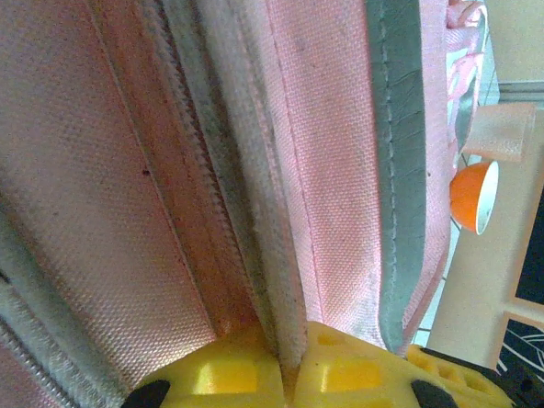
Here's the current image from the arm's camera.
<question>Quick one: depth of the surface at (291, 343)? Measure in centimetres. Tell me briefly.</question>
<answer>About 7.6 cm from the camera.</answer>
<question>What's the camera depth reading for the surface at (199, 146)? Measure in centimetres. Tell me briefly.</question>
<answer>I'd estimate 7.0 cm.</answer>
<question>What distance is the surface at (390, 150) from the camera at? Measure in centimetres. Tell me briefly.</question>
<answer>That's 13.0 cm.</answer>
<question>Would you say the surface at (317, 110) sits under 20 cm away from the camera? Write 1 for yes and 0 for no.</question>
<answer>1</answer>
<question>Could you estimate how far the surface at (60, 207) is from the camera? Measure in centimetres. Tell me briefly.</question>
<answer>7.3 cm, roughly.</answer>
